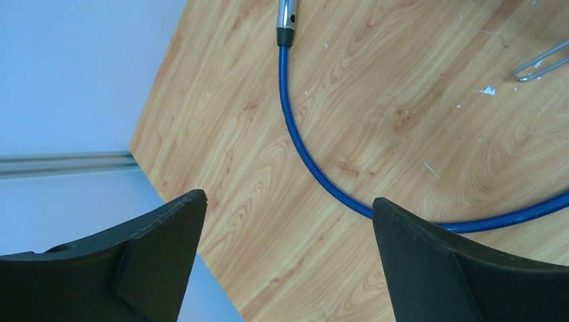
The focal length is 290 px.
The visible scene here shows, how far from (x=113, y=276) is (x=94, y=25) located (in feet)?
1.702

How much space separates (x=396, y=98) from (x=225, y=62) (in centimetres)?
28.2

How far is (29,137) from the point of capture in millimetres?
498

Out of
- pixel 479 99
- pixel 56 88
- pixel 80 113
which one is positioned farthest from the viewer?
pixel 80 113

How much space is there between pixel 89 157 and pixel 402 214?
0.667m

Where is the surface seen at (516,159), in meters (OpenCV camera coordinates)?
(0.216, -0.004, 0.272)

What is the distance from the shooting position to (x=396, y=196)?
33.7 centimetres

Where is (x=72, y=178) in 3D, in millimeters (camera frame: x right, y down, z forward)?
(-419, 27, 554)

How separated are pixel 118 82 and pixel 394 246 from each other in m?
0.587

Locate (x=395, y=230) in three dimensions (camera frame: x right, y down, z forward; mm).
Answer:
(43, 27, 116)

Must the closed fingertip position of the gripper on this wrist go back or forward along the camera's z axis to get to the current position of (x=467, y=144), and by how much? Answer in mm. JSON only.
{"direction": "forward", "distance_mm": 145}

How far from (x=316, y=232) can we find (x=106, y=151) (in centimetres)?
50.6

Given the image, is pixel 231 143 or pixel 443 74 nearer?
pixel 443 74

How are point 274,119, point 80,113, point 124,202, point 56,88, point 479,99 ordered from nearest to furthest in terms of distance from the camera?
point 479,99 → point 274,119 → point 56,88 → point 80,113 → point 124,202

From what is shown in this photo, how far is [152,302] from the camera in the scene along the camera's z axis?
94mm

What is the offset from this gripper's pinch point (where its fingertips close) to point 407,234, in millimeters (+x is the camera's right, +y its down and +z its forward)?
(43, 7, -45)

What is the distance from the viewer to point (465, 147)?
295 mm

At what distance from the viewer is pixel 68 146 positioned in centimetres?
55.9

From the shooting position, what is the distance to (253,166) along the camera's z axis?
1.488ft

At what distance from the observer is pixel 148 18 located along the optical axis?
49.5cm

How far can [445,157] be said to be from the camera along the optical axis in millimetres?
306

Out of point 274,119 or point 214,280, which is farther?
point 214,280

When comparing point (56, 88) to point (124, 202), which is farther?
point (124, 202)

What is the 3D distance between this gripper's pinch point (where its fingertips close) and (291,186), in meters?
0.268

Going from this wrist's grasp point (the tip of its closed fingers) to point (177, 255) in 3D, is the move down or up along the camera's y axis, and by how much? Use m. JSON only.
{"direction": "down", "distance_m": 0.018}

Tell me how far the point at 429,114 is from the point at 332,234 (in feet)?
0.623

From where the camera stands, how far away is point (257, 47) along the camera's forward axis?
434mm
